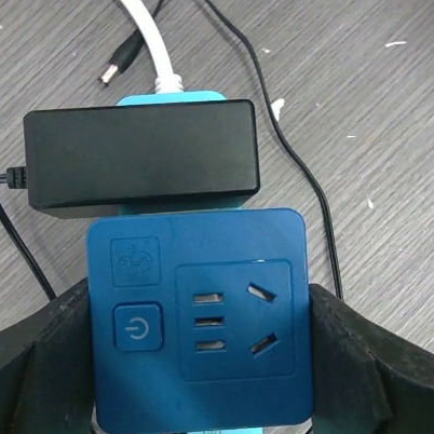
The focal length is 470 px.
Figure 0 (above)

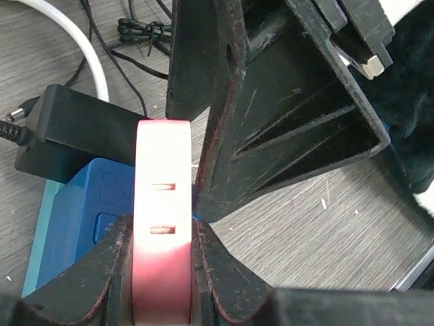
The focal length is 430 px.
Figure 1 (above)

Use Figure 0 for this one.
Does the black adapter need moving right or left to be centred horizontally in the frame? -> right
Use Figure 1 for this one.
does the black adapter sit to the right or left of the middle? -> left
